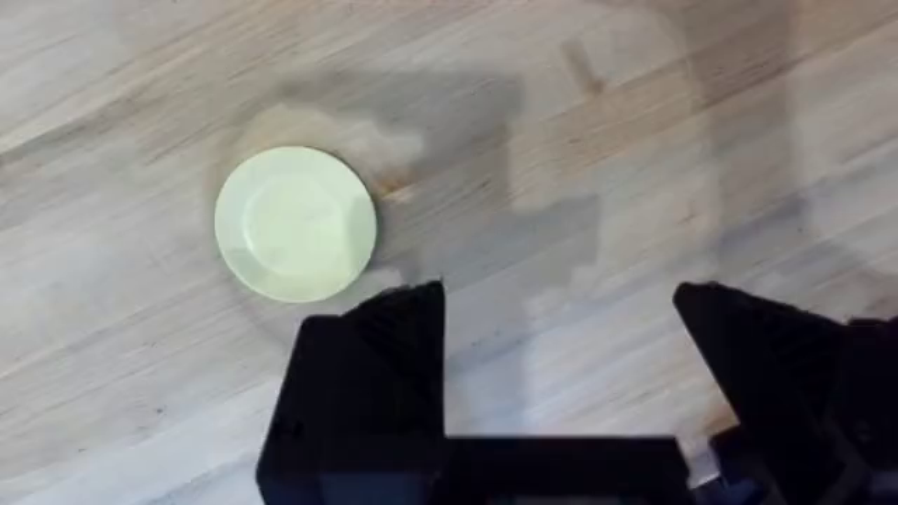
(1) In this picture, how far from the camera is the pale yellow plate seen at 296,226? A rough figure will do.
Solution: I'd estimate 38 cm.
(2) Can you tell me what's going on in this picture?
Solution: A pale, round, empty plate sits on a light wooden surface, with the dark jaws of a gripper reaching in from the bottom.
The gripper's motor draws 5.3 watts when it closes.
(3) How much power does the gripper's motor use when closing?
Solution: It draws 5.3 watts.
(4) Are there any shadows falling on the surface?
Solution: Yes, there are.
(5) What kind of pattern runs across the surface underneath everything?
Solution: It has streaky wood grain running diagonally across it.
